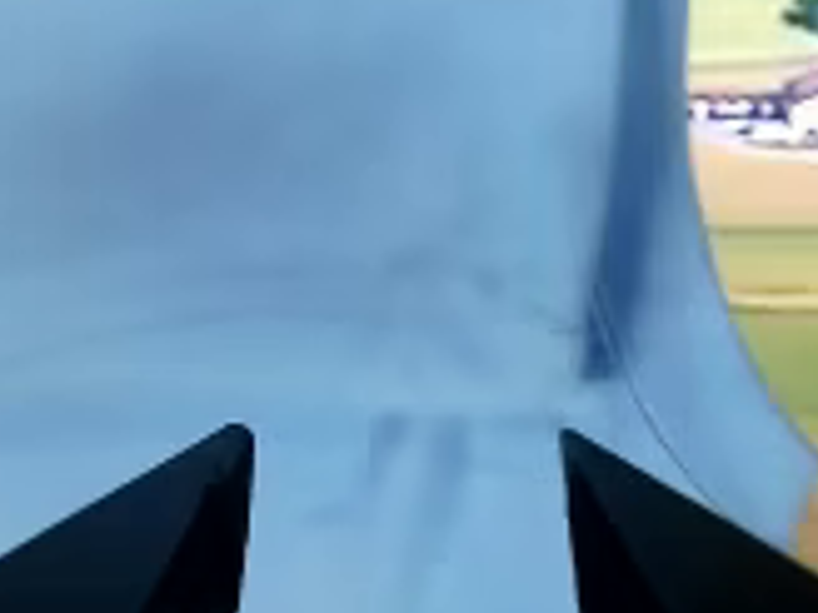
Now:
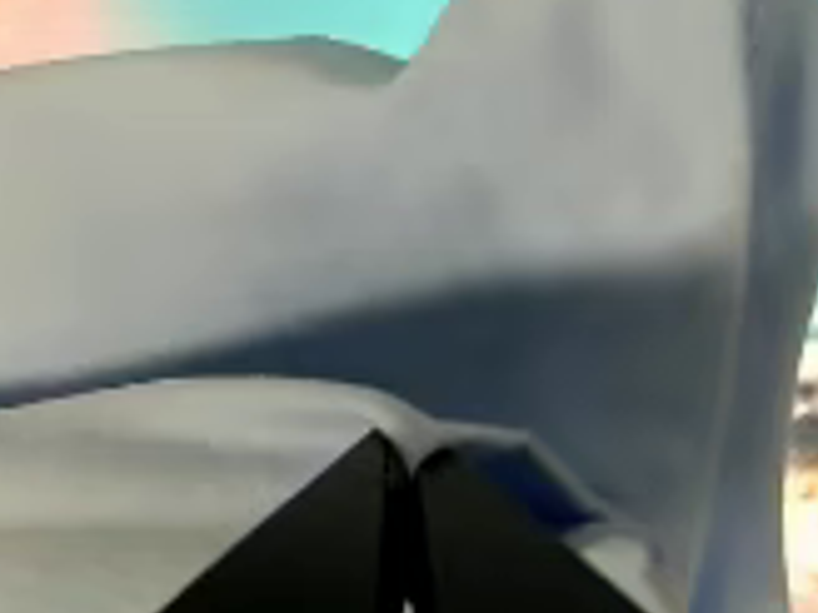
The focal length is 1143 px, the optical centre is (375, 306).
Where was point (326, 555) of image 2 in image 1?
on the gripper
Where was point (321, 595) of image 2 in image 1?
on the gripper
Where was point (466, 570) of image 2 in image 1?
on the gripper
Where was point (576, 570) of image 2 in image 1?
on the gripper
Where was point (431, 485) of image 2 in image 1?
on the gripper
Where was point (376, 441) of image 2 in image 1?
on the gripper
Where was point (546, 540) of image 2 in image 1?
on the gripper
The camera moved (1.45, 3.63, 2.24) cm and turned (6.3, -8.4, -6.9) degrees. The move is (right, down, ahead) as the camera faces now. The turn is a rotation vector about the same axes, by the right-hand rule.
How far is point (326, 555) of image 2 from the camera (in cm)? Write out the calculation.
Same point in image 1: it moves with the camera, so can't triangulate
Depth by eye ≈ 11.8 cm
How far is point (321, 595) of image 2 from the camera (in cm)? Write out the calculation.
Same point in image 1: it moves with the camera, so can't triangulate
Depth by eye ≈ 10.9 cm
